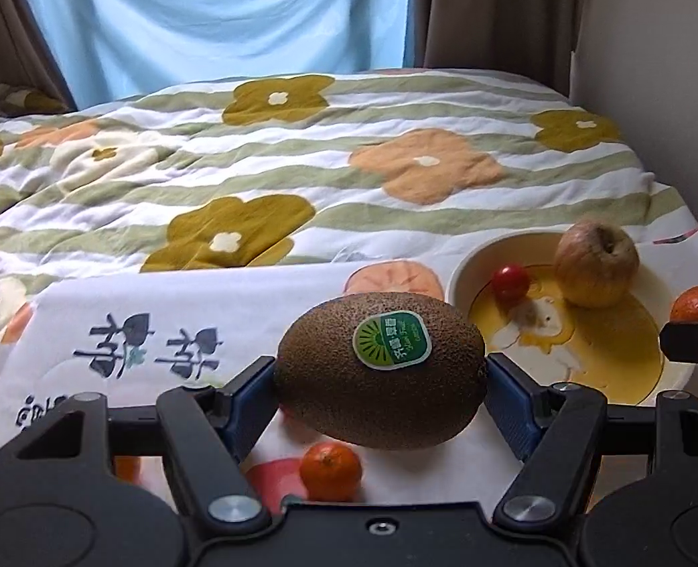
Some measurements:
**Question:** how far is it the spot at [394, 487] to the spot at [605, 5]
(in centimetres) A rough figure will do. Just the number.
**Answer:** 141

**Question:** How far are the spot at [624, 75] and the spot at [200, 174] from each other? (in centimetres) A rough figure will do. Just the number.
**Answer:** 111

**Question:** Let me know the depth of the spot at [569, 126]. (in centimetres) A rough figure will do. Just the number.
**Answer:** 103

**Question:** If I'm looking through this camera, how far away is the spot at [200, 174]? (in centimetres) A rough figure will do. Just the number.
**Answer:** 96

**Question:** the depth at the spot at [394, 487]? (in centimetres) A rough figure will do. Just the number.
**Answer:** 29

